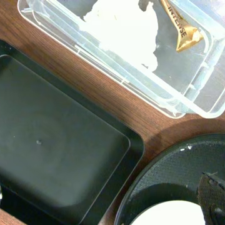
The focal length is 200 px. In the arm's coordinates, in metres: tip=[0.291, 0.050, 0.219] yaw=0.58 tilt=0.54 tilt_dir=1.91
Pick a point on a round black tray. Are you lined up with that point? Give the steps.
Round black tray: pixel (182, 169)
Going straight down, the gripper lands at: (79, 143)
Gap right in the picture ≈ 0.175 m
Gap up in the picture ≈ -0.043 m
Picture right, in the arm's axes = (cos(yaw), sin(yaw)) = (cos(0.58), sin(0.58)) = (0.836, 0.548)
Picture up, in the arm's axes = (-sin(yaw), cos(yaw)) = (-0.548, 0.836)
Move = gap right × picture right + gap up × picture up = 0.175 × (0.836, 0.548) + (-0.043) × (-0.548, 0.836) = (0.170, 0.060) m
Target = tip + move = (0.291, 0.050) + (0.170, 0.060) = (0.461, 0.110) m
Length of the move = √(0.170² + 0.060²) = 0.180 m
Lined up (within 0.02 m)? 0.180 ≥ 0.02, so no
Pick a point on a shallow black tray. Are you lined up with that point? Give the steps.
Shallow black tray: pixel (25, 125)
Going straight down, the gripper lands at: (79, 143)
Gap right in the picture ≈ -0.082 m
Gap up in the picture ≈ 0.028 m
Picture right, in the arm's axes = (cos(yaw), sin(yaw)) = (cos(0.58), sin(0.58)) = (0.836, 0.548)
Picture up, in the arm's axes = (-sin(yaw), cos(yaw)) = (-0.548, 0.836)
Move = gap right × picture right + gap up × picture up = -0.082 × (0.836, 0.548) + 0.028 × (-0.548, 0.836) = (-0.084, -0.022) m
Target = tip + move = (0.291, 0.050) + (-0.084, -0.022) = (0.207, 0.028) m
Length of the move = √((-0.084)² + (-0.022)²) = 0.087 m
Lined up (within 0.02 m)? 0.087 ≥ 0.02, so no
